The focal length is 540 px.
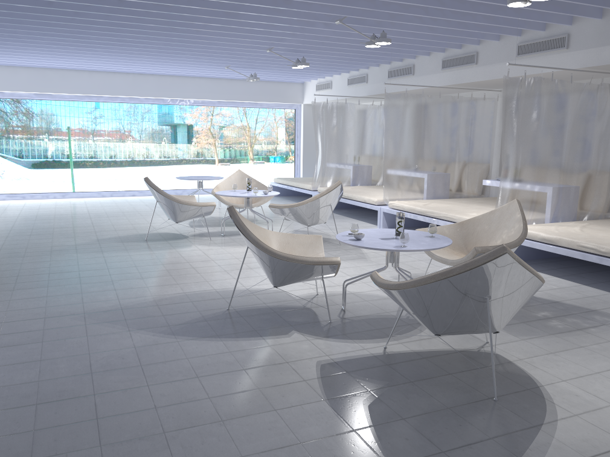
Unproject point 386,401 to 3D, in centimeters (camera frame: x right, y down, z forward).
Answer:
(39, 83, 254)

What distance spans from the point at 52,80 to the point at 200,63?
117 inches

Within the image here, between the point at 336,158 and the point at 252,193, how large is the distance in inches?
123

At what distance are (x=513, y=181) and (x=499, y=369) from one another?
2964 millimetres

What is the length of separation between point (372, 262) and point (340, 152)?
14.6 feet

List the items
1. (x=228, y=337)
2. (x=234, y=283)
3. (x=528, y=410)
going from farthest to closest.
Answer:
(x=234, y=283) → (x=228, y=337) → (x=528, y=410)

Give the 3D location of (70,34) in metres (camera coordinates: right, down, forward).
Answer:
(-3.01, -2.49, 6.88)

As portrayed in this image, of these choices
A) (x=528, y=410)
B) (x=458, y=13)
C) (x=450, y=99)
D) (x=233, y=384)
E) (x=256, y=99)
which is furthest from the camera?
(x=256, y=99)

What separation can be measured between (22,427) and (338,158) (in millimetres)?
7749

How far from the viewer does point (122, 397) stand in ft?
8.38

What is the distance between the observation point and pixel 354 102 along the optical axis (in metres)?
11.3

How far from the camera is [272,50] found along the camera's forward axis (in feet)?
25.1

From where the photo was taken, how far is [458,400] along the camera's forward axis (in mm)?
2568

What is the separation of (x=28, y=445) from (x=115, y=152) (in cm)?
1098

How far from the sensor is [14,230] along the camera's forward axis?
6943 millimetres

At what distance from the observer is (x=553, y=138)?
18.3 feet

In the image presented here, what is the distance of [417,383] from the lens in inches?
108

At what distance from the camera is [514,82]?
5239 mm

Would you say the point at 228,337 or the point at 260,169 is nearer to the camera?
the point at 228,337

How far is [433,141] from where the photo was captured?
763cm

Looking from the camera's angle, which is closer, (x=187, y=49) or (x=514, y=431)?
(x=514, y=431)

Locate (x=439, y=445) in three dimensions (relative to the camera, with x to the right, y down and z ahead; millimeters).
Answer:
(551, 889, 2185)

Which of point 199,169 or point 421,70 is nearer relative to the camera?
point 421,70
